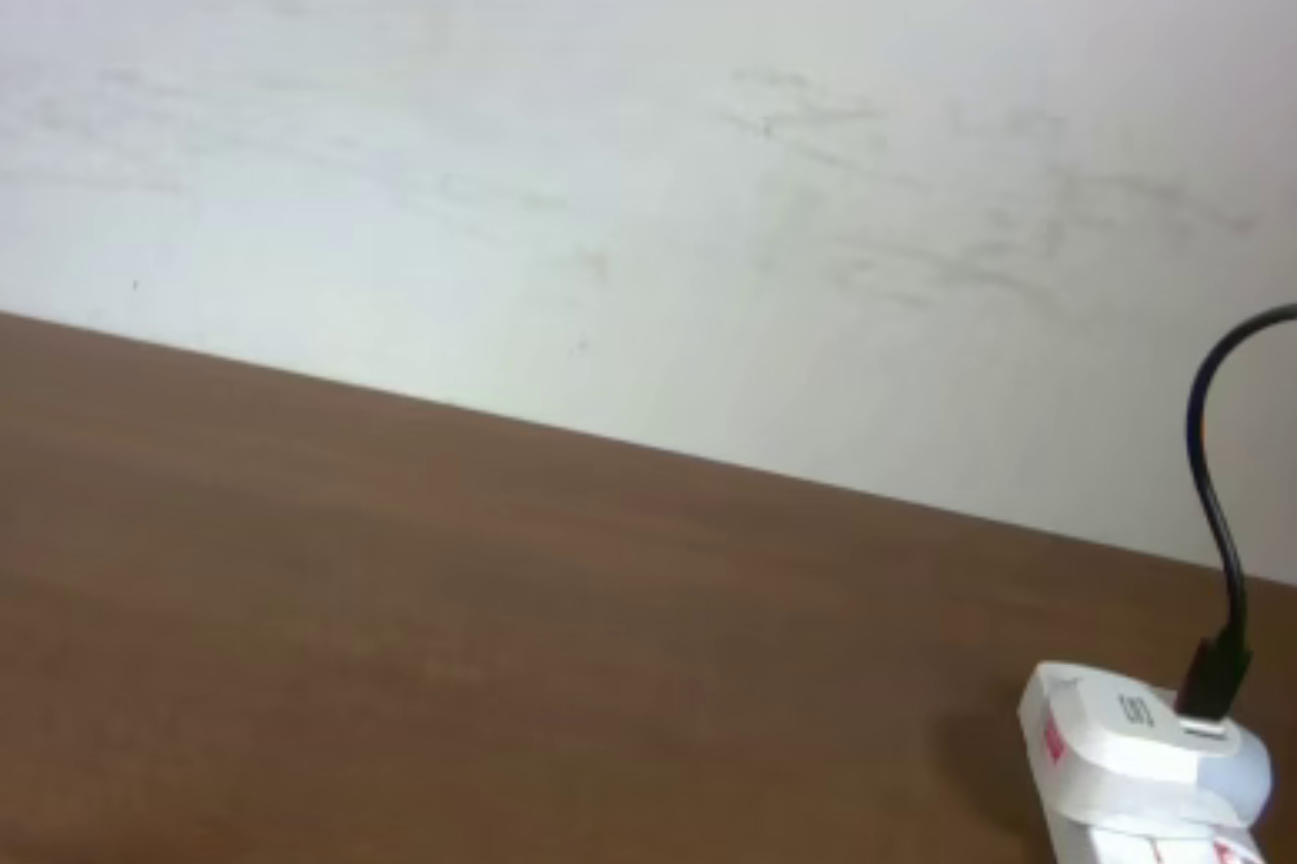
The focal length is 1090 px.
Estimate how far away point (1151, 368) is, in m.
0.573
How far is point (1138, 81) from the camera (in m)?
0.513
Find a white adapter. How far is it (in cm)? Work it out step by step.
Position in the image: (1148, 775)
Edge pixels: (1056, 850), (1264, 802)
Apparent size = sqrt((1264 - 1056)^2 + (850 - 802)^2) = 213 px
Actual size: about 6.6 cm
Depth = focal length * actual size / apparent size = 1090 * 6.6 / 213 = 33.8 cm
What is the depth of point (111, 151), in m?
0.596
